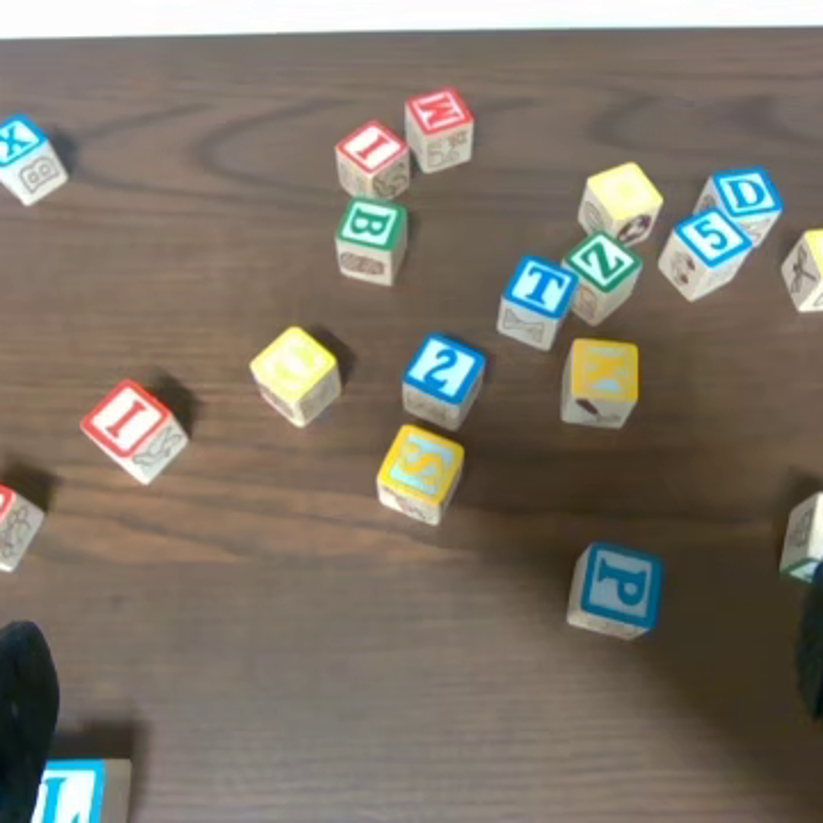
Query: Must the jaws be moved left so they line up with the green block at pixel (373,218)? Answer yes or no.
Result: Yes.
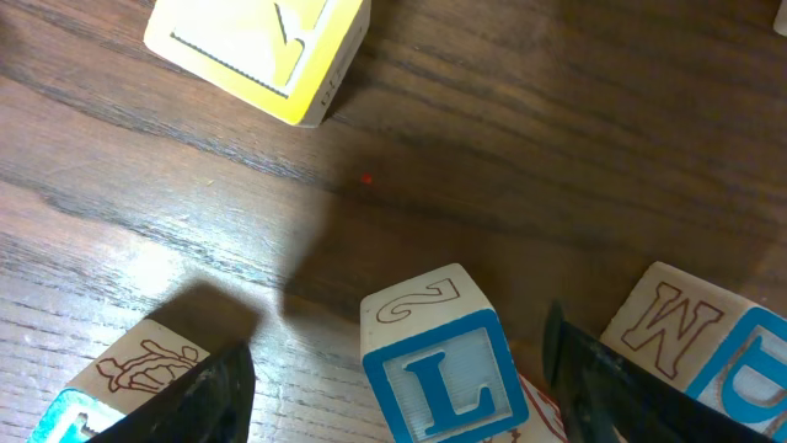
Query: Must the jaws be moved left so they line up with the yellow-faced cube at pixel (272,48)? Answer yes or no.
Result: Yes.
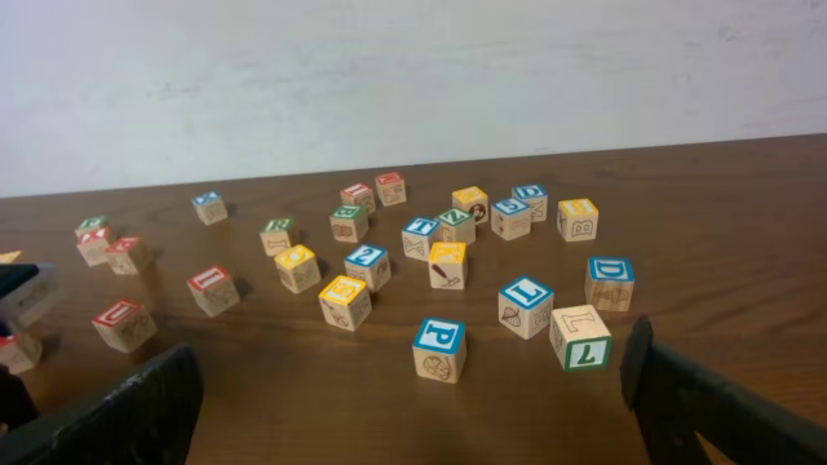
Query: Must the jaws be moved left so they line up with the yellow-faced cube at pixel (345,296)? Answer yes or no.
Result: Yes.
